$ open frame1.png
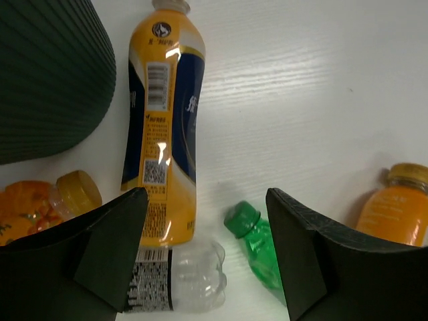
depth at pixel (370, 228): 24 centimetres
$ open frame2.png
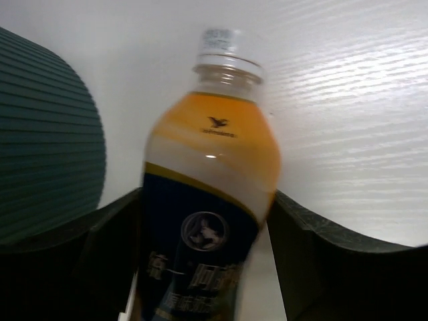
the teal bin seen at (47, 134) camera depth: 14 centimetres
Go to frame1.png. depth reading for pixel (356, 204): 28 centimetres
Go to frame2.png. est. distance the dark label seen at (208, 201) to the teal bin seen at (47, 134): 10 centimetres
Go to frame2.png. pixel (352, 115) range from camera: 14 centimetres
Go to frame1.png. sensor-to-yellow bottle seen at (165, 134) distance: 20 centimetres
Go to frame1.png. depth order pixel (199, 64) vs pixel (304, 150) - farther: Pixel (304, 150)
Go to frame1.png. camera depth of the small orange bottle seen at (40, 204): 20 centimetres
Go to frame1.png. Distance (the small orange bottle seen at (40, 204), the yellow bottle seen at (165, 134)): 11 centimetres
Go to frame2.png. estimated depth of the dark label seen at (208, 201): 10 centimetres
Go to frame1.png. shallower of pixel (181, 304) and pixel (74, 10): Pixel (74, 10)
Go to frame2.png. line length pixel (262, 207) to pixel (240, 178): 2 centimetres
